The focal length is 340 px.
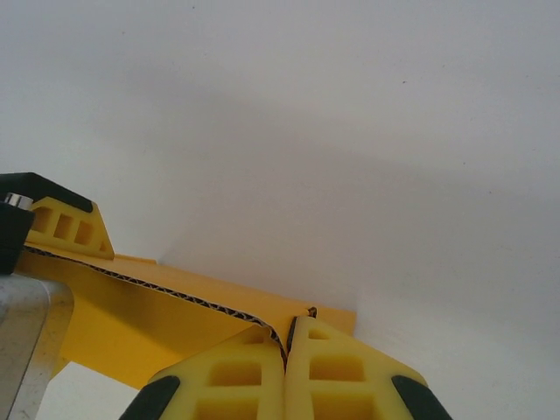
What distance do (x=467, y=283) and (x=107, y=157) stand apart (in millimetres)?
298

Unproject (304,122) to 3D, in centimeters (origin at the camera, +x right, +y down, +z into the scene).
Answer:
(1.7, -6.4, 25.2)

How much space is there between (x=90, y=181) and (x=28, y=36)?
244mm

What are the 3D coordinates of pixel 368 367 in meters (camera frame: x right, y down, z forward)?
(0.017, 0.031, 0.067)

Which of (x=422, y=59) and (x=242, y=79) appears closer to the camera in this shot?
(x=422, y=59)

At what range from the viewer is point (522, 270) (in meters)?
0.181

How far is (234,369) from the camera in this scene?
0.072 meters

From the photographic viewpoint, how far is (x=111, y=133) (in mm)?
313

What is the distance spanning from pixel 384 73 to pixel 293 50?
7.9 centimetres

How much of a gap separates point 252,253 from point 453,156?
14.3 centimetres

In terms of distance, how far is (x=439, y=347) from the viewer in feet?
0.596

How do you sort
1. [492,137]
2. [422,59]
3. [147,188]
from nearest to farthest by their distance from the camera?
1. [492,137]
2. [422,59]
3. [147,188]

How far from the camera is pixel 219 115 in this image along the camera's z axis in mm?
279

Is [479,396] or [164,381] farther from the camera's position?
[479,396]

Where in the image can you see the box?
[157, 315]

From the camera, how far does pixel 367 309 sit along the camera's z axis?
19.9cm

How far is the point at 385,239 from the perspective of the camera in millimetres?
208

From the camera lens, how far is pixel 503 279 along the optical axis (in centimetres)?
18.2
